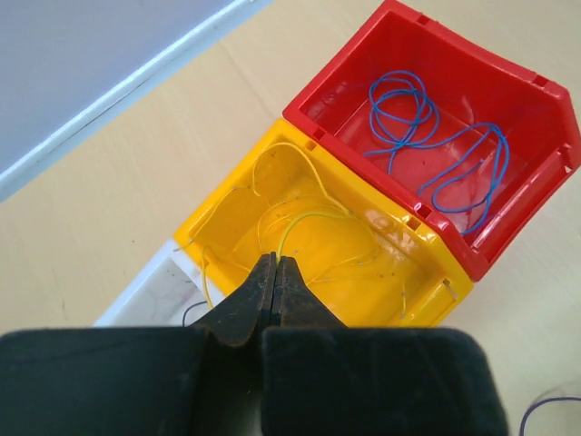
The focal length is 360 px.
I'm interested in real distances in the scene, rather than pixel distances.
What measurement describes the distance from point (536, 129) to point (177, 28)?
0.360 metres

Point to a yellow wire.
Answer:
(308, 214)

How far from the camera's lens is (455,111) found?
285mm

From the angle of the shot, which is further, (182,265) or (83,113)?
(83,113)

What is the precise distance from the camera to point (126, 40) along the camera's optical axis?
36.8 centimetres

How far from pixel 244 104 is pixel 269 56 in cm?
5.6

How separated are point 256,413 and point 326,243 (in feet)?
0.776

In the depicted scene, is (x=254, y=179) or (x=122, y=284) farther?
(x=122, y=284)

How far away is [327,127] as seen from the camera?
11.71 inches

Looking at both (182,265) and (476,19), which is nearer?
(182,265)

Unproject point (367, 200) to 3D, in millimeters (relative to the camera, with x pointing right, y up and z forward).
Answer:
(47, 14, 226)

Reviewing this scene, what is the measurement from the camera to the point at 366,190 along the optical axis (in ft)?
0.739

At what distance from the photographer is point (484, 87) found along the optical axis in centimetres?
24.3

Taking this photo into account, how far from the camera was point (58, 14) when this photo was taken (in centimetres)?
31.7

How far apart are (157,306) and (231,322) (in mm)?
229

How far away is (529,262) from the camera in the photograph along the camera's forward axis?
0.872 ft

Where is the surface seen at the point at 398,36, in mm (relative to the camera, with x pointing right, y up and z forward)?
(78, 138, 262)

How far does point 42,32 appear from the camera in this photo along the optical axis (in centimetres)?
32.1
